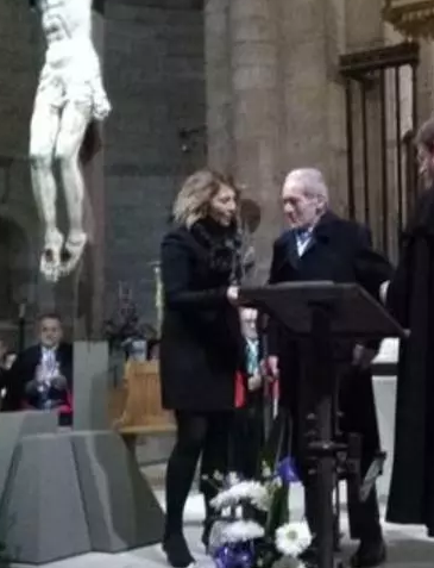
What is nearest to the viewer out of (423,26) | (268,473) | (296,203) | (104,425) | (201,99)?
(268,473)

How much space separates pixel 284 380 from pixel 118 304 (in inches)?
382

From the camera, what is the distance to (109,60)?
16.5 m

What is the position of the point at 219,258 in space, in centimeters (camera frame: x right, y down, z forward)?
(1, -10, 432)

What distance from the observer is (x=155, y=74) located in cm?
1690

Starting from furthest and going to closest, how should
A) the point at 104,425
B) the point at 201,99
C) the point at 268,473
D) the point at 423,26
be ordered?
the point at 201,99 > the point at 423,26 > the point at 104,425 > the point at 268,473

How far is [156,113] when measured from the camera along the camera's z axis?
55.2 ft

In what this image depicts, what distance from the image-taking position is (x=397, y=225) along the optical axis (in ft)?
29.1

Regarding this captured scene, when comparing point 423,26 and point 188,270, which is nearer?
point 188,270

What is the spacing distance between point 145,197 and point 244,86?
726cm

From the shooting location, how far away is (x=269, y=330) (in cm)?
390

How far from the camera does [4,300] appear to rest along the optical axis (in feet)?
49.9

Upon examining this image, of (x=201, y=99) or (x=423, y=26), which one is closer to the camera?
(x=423, y=26)

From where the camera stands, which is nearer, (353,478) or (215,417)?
(353,478)

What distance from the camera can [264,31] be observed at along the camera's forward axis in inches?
369

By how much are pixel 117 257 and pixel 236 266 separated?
12.0 meters

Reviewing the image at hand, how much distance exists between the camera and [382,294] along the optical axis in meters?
4.41

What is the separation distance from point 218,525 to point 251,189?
20.1 ft

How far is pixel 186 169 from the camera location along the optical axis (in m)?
16.7

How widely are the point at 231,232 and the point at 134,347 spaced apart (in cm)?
524

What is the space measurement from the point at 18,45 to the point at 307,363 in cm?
1323

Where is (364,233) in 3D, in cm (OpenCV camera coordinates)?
(55, -19, 419)

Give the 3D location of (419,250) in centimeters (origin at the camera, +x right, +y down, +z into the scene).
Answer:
(67, -11, 368)
